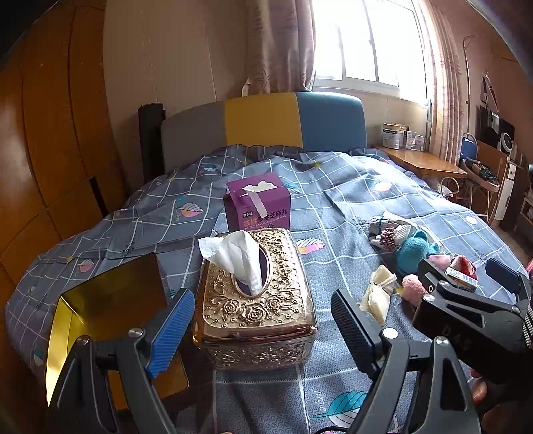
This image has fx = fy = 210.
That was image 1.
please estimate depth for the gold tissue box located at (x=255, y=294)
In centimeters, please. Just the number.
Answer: 19.3
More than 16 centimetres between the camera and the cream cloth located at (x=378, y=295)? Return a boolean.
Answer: true
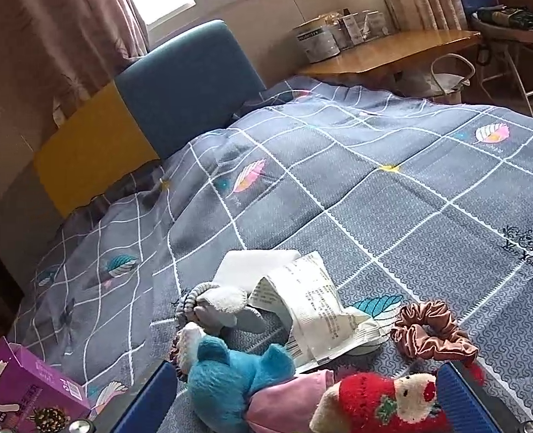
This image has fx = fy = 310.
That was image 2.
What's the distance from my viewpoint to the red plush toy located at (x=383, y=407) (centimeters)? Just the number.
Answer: 12.7
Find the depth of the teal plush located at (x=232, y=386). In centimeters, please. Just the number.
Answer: 18.4
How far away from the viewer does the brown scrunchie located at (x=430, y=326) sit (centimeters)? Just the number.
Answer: 18.7
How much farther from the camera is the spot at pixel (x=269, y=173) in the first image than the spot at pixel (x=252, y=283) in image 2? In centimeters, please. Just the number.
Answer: 5.0
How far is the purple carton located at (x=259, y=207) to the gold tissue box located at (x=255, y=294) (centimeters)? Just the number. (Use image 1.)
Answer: 15.9
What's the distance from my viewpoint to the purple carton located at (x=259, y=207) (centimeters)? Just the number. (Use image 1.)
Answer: 31.7
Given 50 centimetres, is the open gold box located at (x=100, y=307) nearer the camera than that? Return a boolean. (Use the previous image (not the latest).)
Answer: true
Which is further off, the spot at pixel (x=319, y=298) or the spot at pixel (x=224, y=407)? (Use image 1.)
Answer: spot at pixel (x=319, y=298)
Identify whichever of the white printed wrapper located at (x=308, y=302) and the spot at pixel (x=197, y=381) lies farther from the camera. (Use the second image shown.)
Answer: white printed wrapper located at (x=308, y=302)
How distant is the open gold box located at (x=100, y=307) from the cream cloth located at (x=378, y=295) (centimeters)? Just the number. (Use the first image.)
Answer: 51.5
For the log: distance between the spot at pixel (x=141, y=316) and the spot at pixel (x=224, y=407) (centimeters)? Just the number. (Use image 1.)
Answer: 21.8
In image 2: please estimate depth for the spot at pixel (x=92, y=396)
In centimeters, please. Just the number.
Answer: 32.3
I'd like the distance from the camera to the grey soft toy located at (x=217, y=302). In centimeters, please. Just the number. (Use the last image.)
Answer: 24.6
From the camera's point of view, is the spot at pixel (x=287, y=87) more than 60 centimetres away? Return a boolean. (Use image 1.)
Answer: true
